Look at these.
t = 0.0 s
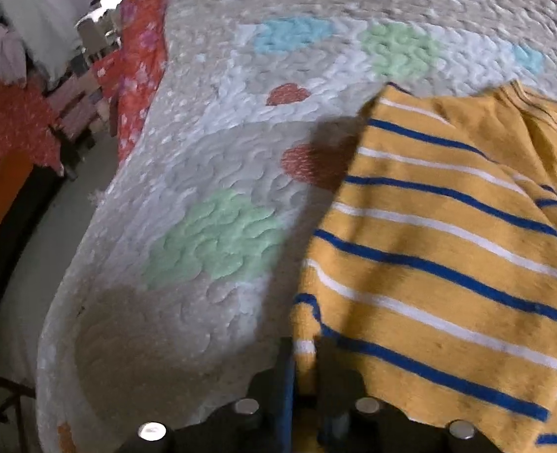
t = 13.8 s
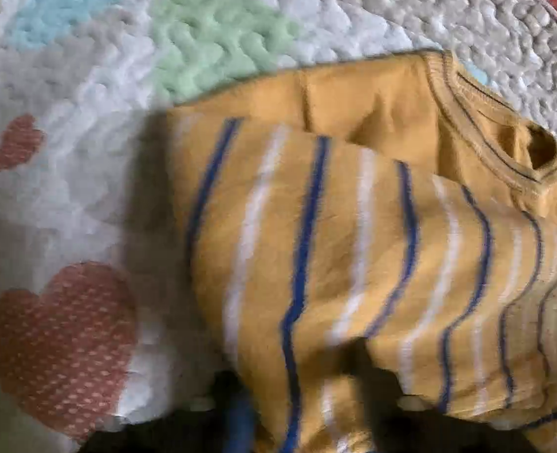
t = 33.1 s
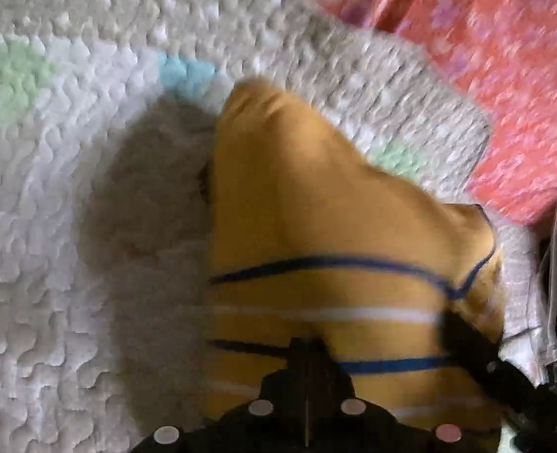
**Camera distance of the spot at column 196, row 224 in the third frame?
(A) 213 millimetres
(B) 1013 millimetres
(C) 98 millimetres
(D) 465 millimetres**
A

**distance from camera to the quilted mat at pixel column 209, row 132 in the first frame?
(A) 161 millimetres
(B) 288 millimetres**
B

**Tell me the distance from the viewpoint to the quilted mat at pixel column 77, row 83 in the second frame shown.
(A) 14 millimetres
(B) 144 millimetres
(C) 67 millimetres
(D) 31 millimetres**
B

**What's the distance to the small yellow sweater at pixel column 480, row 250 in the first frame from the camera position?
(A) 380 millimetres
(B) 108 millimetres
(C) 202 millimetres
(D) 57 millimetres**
B

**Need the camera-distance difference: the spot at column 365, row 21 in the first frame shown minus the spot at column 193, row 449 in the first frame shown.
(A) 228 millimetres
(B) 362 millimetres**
A

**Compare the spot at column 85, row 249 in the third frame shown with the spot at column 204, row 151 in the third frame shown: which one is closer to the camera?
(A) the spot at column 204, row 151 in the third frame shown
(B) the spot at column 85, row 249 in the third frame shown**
B

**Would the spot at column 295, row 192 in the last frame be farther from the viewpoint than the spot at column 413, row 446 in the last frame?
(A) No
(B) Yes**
B

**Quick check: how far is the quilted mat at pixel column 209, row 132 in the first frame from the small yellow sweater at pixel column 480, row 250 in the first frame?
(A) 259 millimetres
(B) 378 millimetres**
A

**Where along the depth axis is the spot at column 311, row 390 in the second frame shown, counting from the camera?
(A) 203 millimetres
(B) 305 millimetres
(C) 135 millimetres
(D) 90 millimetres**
D

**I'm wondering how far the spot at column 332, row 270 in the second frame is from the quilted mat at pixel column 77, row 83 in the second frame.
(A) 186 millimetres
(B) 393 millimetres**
A

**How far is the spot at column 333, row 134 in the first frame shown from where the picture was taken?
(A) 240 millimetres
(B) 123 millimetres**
A

